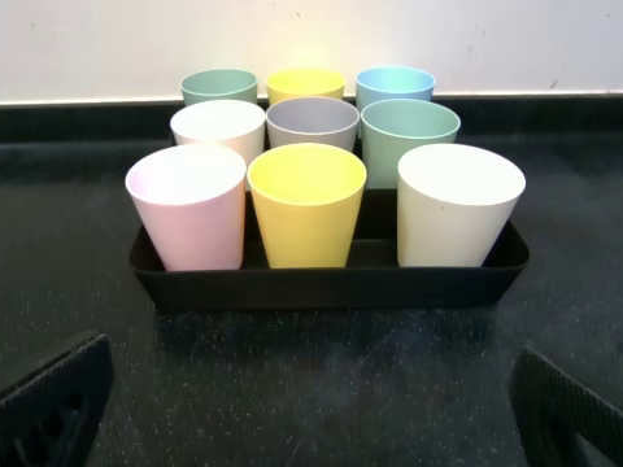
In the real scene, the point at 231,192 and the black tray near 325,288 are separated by 88 mm, point to point.
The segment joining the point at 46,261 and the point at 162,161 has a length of 150 mm.
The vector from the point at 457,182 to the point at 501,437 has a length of 161 mm.
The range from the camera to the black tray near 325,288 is 280 mm.
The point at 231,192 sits 253 mm from the camera.
